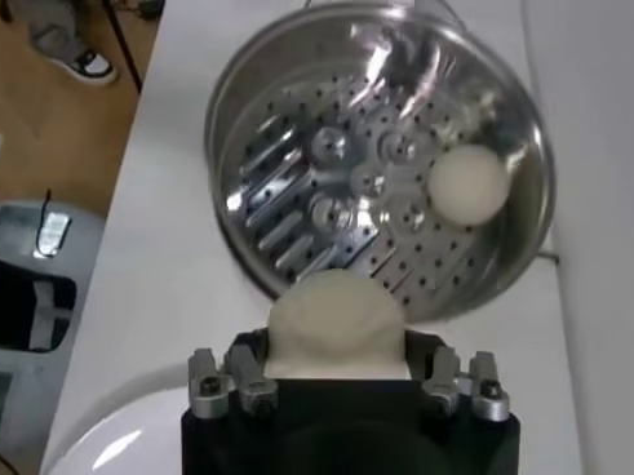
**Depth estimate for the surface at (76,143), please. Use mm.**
About 1400 mm.

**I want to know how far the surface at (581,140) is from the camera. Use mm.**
About 562 mm.

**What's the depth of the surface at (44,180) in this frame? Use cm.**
About 134.0 cm.

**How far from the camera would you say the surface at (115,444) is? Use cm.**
About 42.8 cm.

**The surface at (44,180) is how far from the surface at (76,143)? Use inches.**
About 6.2 in.

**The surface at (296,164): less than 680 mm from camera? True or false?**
True.

